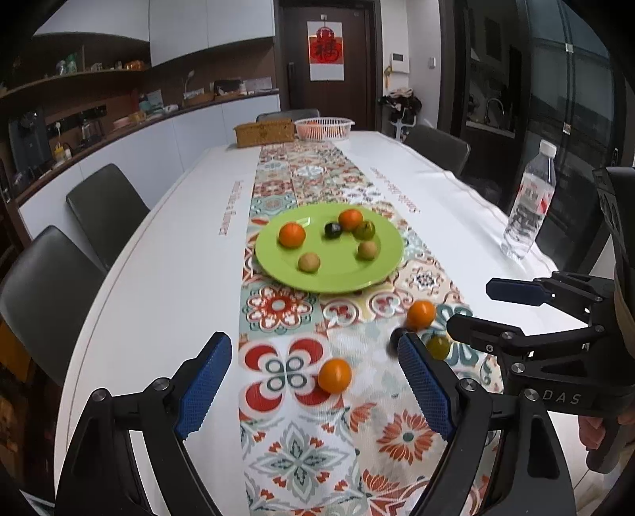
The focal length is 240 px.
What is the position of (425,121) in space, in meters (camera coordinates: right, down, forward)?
(0.966, -1.288, 1.680)

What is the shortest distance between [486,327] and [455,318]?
0.97 inches

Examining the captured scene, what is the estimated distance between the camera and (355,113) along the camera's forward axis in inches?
81.70

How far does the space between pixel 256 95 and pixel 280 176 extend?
1449 mm

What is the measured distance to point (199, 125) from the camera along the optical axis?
5.025 ft

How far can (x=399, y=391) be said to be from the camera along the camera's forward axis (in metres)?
0.204

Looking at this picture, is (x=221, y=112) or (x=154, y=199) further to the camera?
(x=221, y=112)

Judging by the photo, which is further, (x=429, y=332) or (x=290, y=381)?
(x=429, y=332)

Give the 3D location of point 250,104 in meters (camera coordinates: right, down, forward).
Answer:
(-0.494, -1.279, 1.526)

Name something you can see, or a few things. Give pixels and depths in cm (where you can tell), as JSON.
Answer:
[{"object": "green fruit", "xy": [437, 346], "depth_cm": 21.4}, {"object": "green plate", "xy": [278, 262], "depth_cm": 32.9}, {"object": "water bottle", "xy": [528, 206]}, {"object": "dark plum", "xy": [394, 338]}, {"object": "wicker box", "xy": [264, 133], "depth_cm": 90.5}, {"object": "white basket", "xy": [324, 128], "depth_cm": 89.5}]

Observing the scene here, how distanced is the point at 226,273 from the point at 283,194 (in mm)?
260

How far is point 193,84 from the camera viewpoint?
1462 millimetres

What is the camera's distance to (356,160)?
27.86 inches

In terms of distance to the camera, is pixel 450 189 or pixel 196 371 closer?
pixel 196 371

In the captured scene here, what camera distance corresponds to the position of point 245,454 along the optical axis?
164 mm

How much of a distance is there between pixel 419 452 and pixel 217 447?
7.16 inches

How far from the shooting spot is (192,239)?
41.5 centimetres

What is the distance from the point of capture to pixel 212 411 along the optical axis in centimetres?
19.4
